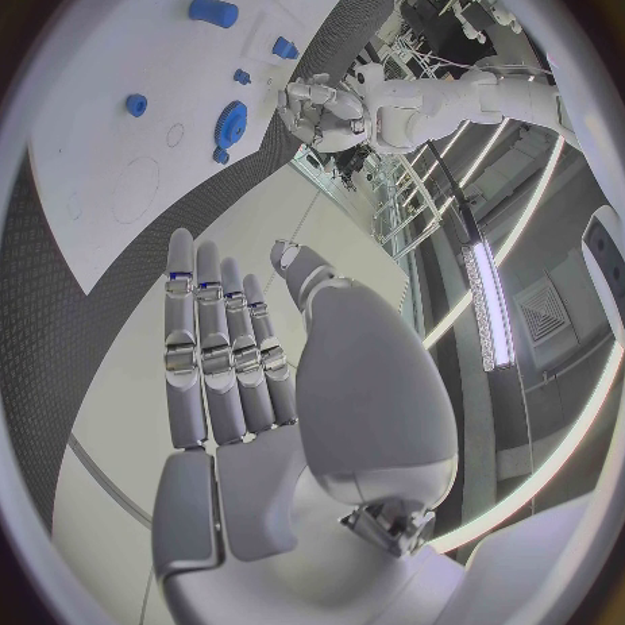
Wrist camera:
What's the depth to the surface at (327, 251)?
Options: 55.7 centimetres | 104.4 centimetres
104.4 centimetres
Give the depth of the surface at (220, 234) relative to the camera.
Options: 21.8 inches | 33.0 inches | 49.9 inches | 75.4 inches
33.0 inches
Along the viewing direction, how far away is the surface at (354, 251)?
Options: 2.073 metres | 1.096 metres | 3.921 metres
1.096 metres
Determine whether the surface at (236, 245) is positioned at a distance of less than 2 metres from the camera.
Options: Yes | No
Yes
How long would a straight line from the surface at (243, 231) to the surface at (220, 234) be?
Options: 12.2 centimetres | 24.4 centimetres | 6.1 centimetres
12.2 centimetres
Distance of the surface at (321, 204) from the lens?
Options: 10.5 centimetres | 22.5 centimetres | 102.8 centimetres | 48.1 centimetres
102.8 centimetres
